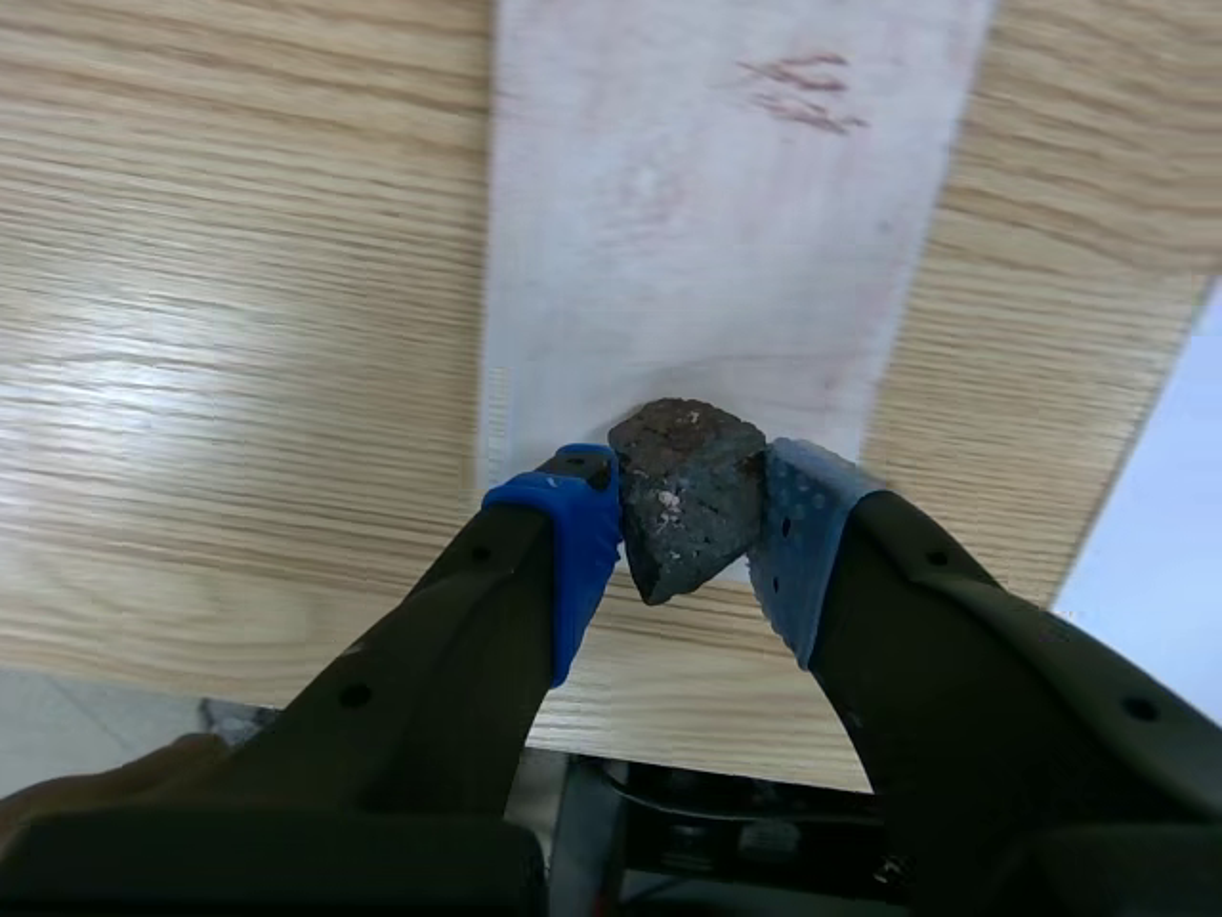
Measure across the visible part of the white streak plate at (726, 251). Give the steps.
Physical size: about 6.0 cm
Opposite edges: (489, 243), (923, 243)
Size in pixels = 923 - 489 = 434 px
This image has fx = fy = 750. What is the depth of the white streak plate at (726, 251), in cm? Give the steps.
Depth = focal length * physical size / size in pixels = 750 * 6.0 / 434 = 10.4 cm
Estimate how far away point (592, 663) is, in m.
0.155
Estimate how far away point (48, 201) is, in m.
0.117
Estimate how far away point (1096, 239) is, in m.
0.114
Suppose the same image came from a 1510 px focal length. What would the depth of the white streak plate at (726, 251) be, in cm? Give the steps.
Depth = focal length * physical size / size in pixels = 1510 * 6.0 / 434 = 20.9 cm
